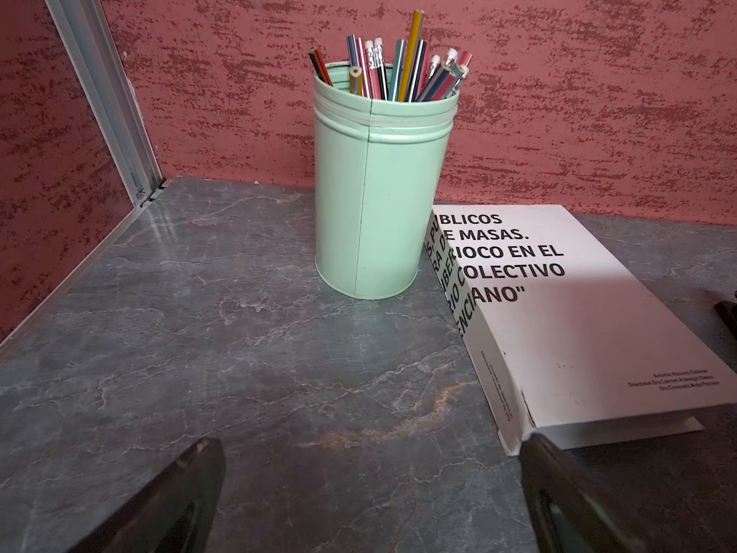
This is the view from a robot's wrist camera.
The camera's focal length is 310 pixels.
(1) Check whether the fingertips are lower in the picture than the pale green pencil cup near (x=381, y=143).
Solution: Yes.
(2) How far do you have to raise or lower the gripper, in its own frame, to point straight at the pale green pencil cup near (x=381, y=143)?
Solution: The gripper's vertical error to the pale green pencil cup near (x=381, y=143), expressed in its own frame, is 6.9 cm up.
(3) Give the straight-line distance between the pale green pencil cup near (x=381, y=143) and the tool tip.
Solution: About 16.0 cm from the pale green pencil cup near (x=381, y=143).
